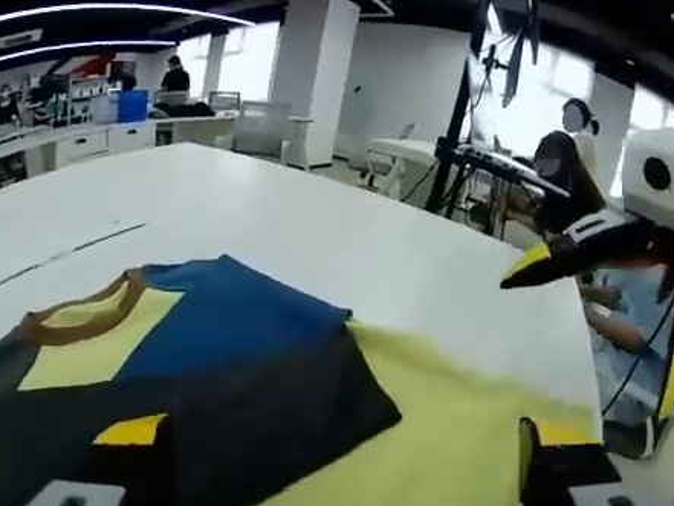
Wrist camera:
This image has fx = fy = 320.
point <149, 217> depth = 40.3 centimetres
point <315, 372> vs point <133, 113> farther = point <133, 113>
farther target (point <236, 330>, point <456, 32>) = point <456, 32>
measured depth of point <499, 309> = 32.8 centimetres
